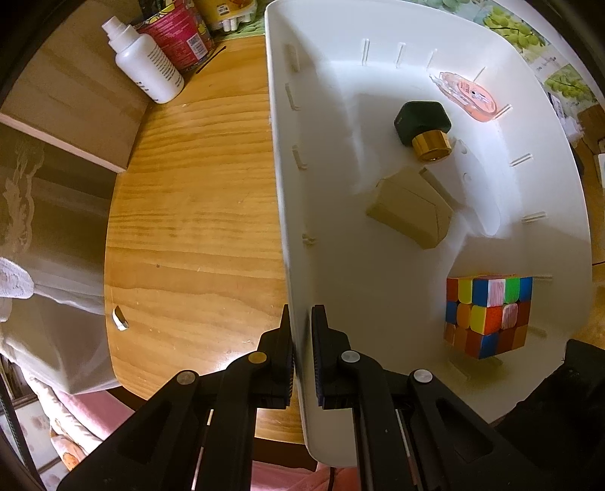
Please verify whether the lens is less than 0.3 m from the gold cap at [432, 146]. yes
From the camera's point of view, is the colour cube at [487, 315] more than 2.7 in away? yes
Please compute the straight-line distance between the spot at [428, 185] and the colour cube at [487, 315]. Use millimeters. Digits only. 103
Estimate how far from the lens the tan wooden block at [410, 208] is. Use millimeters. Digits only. 153
